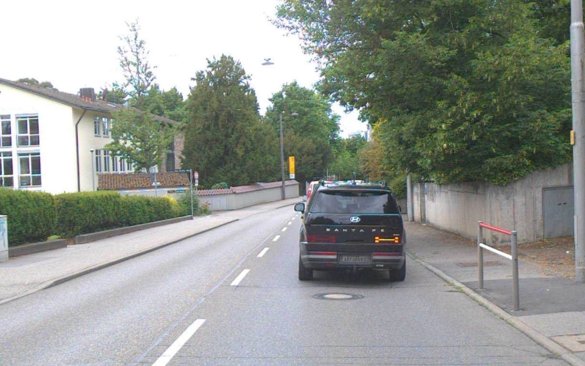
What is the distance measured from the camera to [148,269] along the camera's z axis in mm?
17348

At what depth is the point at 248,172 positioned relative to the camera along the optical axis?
76.7 meters

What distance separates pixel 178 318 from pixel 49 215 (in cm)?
1543

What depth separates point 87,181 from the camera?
207ft

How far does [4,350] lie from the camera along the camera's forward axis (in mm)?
8443

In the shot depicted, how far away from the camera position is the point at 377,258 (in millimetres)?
12401

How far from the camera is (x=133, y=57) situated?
66269 millimetres

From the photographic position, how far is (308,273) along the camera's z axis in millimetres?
12965

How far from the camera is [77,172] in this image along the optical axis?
61272 mm

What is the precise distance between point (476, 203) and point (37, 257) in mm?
12046

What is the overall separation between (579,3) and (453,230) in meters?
13.6

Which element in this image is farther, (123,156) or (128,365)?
(123,156)

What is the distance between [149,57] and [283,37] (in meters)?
45.4

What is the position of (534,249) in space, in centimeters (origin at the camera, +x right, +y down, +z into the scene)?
(568, 148, 1781)

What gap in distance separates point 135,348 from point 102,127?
6082 cm

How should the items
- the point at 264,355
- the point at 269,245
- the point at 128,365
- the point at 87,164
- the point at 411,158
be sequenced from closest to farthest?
the point at 128,365
the point at 264,355
the point at 411,158
the point at 269,245
the point at 87,164

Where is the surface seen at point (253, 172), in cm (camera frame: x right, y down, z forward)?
(-369, -92, 7347)

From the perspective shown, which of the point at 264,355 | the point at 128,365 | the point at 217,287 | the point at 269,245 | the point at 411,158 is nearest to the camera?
the point at 128,365

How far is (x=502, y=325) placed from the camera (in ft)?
29.3

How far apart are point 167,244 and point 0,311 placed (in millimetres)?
14165

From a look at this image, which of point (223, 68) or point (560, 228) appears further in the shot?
point (223, 68)

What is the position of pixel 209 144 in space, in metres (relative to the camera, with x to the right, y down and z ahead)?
(-7.91, -3.47, 73.67)

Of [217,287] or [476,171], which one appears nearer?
[217,287]
